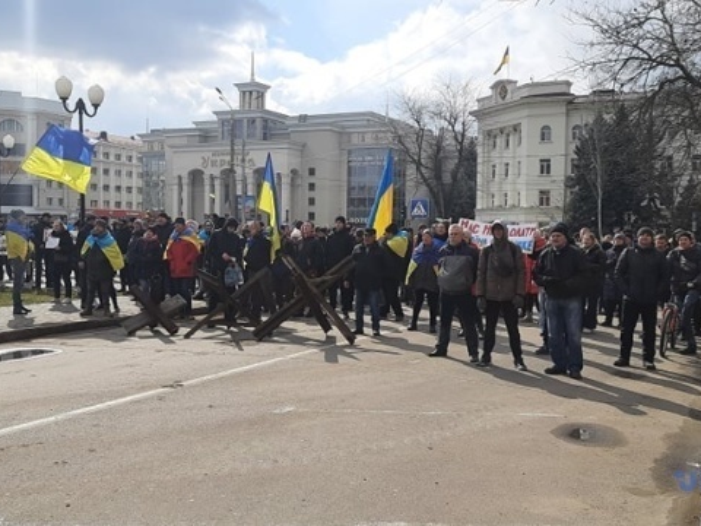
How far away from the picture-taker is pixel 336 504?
5.21 metres

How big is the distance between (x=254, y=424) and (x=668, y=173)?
74.3 ft

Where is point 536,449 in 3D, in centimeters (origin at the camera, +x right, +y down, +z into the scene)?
(156, 156, 672)

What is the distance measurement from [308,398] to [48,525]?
402 cm

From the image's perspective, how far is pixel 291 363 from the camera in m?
10.8

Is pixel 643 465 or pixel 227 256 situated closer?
pixel 643 465

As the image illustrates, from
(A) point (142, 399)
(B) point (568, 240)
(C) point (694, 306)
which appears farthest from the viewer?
(C) point (694, 306)

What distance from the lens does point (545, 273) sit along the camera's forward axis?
10226 millimetres

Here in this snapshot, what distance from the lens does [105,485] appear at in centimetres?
545

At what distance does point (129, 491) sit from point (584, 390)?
19.0 ft

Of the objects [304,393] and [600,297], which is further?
[600,297]

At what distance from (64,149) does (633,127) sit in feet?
46.5

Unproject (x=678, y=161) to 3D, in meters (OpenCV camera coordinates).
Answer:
(10.65, -3.30, 26.19)

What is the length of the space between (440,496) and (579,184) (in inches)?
2439

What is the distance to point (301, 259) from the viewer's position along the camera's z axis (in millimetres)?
17335

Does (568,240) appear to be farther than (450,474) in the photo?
Yes

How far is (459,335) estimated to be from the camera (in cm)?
1415

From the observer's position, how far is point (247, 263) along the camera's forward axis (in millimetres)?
15533

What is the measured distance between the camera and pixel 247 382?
9.34 meters

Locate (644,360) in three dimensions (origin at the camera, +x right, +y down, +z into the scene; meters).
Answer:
(4.04, 1.34, 11.07)

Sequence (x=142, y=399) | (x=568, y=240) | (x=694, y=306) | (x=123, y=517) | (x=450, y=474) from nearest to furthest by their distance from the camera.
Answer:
(x=123, y=517) < (x=450, y=474) < (x=142, y=399) < (x=568, y=240) < (x=694, y=306)

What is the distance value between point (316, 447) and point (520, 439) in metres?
1.83

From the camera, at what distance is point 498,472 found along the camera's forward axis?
19.8 feet
